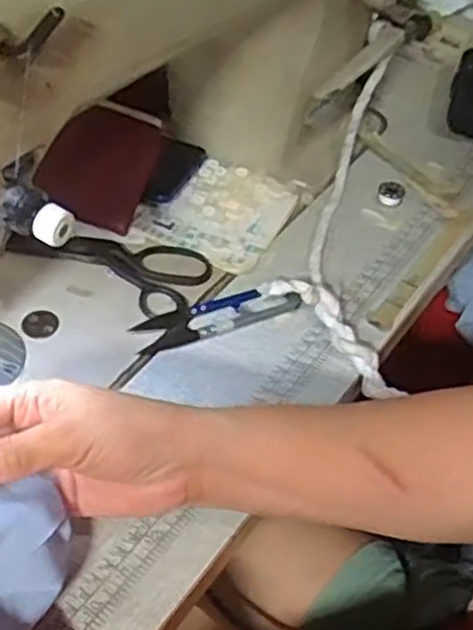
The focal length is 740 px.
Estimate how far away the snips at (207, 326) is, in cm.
49.8
